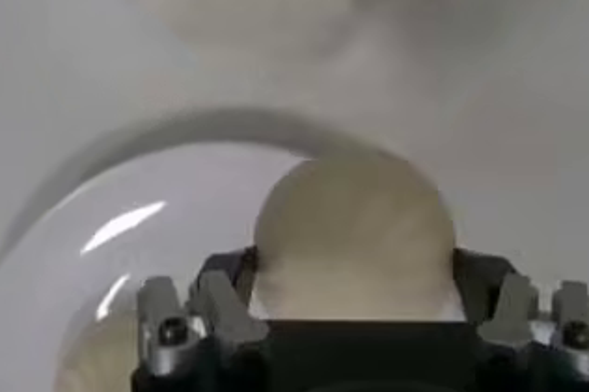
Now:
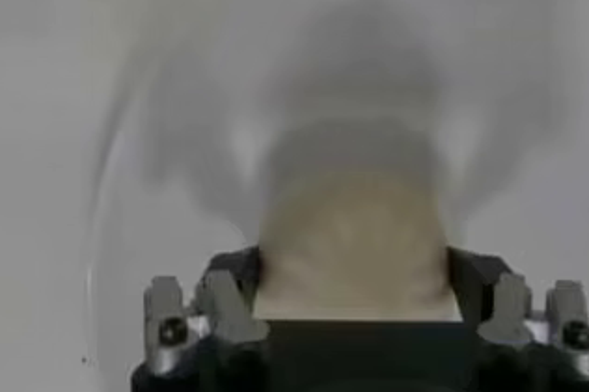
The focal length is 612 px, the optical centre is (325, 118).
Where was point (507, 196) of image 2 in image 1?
hidden
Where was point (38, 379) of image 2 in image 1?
out of view
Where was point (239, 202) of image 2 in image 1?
[62, 328]
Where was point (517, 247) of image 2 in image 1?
hidden
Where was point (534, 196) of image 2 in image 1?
hidden
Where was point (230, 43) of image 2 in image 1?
[64, 231]
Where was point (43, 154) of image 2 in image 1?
out of view
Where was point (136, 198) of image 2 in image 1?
out of view
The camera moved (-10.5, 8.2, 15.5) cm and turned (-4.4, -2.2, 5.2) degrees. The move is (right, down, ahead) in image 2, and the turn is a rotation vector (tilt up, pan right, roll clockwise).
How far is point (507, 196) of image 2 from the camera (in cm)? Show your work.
Same point in image 1: hidden, so can't triangulate
Depth ≈ 25.1 cm
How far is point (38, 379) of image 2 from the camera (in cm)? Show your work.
Same point in image 1: out of view, so can't triangulate
Depth ≈ 24.6 cm
